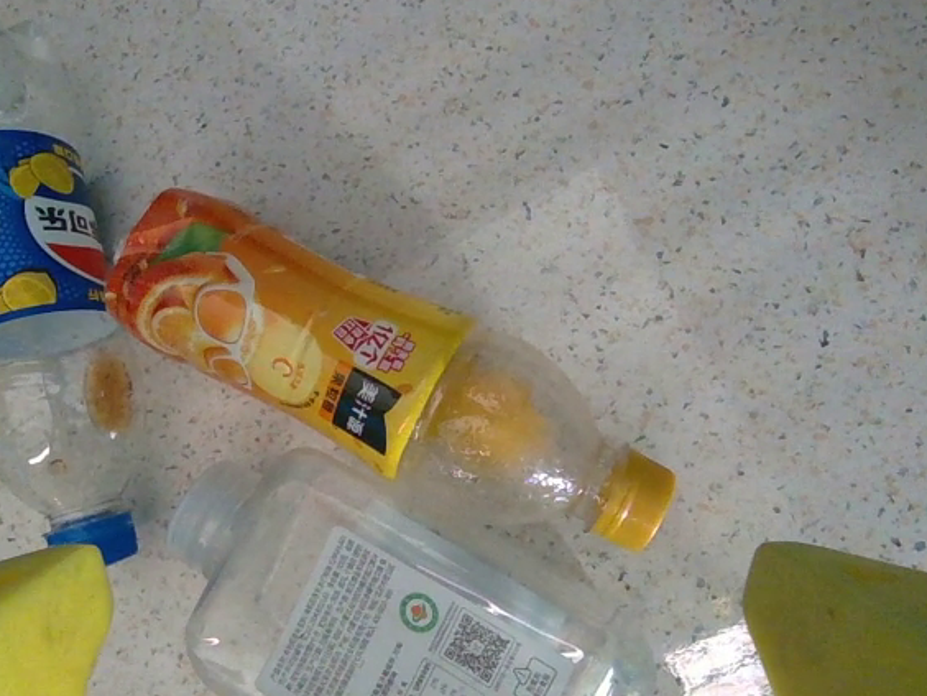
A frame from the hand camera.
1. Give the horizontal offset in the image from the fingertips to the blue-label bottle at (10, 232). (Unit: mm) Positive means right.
-154
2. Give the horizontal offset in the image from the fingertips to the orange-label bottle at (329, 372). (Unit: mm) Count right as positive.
-29
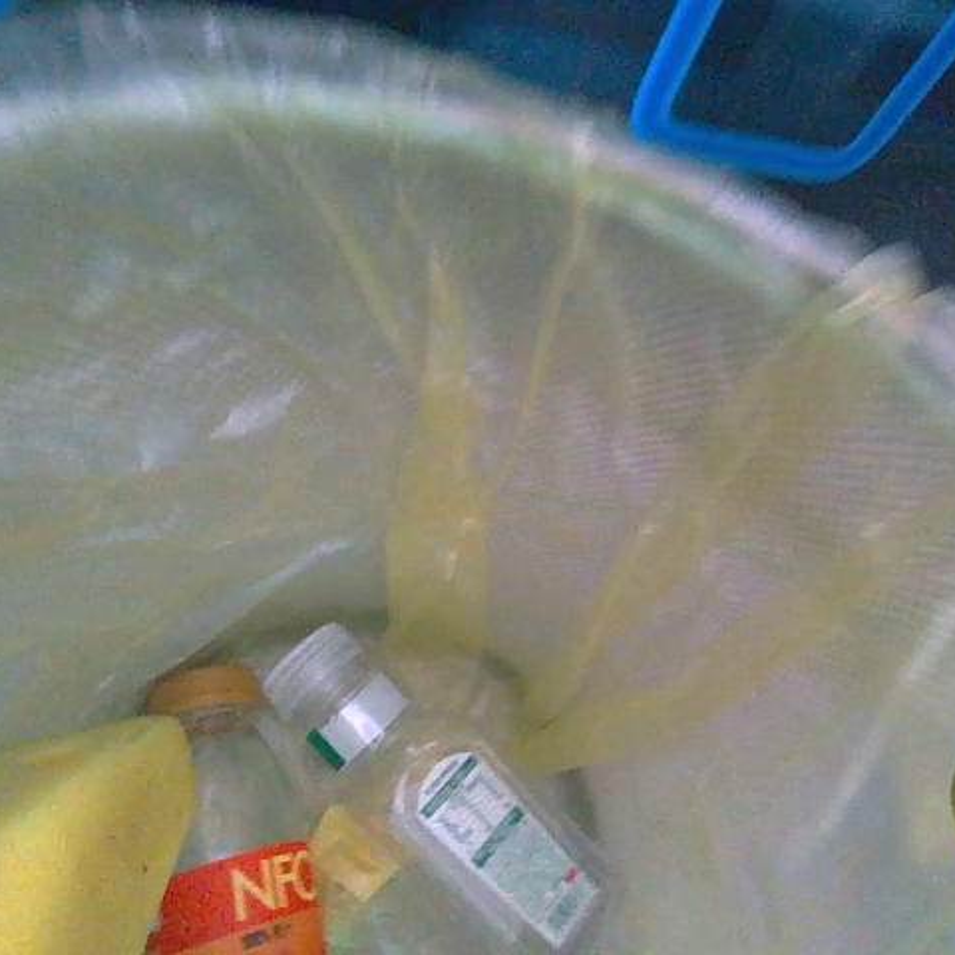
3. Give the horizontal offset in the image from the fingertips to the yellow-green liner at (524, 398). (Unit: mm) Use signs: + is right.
-13
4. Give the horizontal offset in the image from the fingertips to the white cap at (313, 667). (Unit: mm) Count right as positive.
-101
